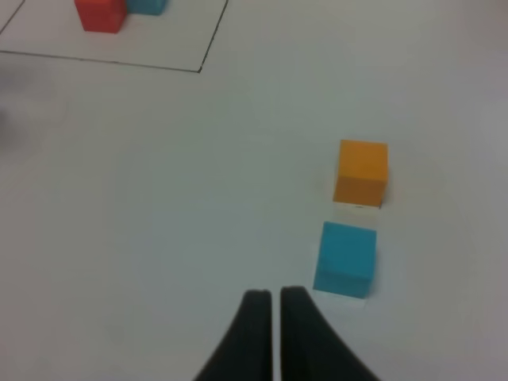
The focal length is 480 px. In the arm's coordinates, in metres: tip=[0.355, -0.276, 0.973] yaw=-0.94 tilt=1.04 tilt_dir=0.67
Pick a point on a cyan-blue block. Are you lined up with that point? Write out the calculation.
Cyan-blue block: at (346, 262)
Going straight down, the gripper lands: below the image
Error right in the image ~ 0.051 m
Error up in the image ~ 0.124 m
Image right, in the arm's axes = (cos(yaw), sin(yaw)) = (cos(-0.94), sin(-0.94)) = (0.590, -0.808)
Image up, in the arm's axes = (-sin(yaw), cos(yaw)) = (0.808, 0.590)
Move = error right * image right + error up * image up = 0.051 * (0.590, -0.808) + 0.124 * (0.808, 0.590) = (0.130, 0.032) m
Target = tip + move = (0.355, -0.276) + (0.130, 0.032) = (0.485, -0.244) m
Distance to move = sqrt(0.130**2 + 0.032**2) = 0.134 m
Lined up (within 0.02 m)? 0.134 >= 0.02, so no
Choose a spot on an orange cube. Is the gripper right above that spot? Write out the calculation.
Orange cube: at (362, 178)
Going straight down, the gripper lands: below the image
Error right in the image ~ 0.073 m
Error up in the image ~ 0.199 m
Image right, in the arm's axes = (cos(yaw), sin(yaw)) = (cos(-0.94), sin(-0.94)) = (0.590, -0.808)
Image up, in the arm's axes = (-sin(yaw), cos(yaw)) = (0.808, 0.590)
Move = error right * image right + error up * image up = 0.073 * (0.590, -0.808) + 0.199 * (0.808, 0.590) = (0.204, 0.058) m
Target = tip + move = (0.355, -0.276) + (0.204, 0.058) = (0.559, -0.218) m
Distance to move = sqrt(0.204**2 + 0.058**2) = 0.212 m
Lined up (within 0.02 m)? 0.212 >= 0.02, so no
